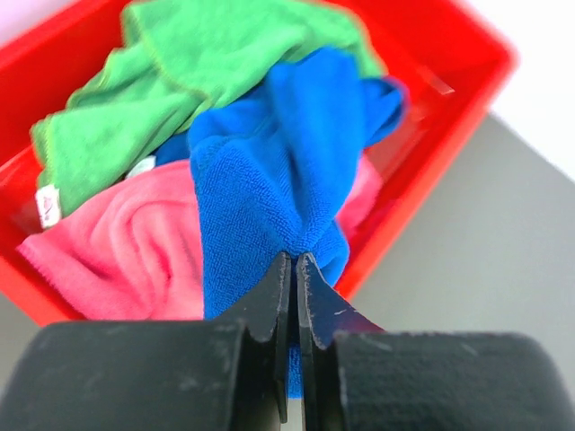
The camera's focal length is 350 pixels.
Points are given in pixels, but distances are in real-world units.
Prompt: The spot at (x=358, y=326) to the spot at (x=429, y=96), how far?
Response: 41.5 centimetres

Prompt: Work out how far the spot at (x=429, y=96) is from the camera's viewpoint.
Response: 39.3 centimetres

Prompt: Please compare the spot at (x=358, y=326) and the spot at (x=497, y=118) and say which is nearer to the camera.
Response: The spot at (x=358, y=326)

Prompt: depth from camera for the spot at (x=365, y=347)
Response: 3.2 centimetres

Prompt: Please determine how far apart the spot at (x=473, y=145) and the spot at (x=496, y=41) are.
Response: 10.9 centimetres

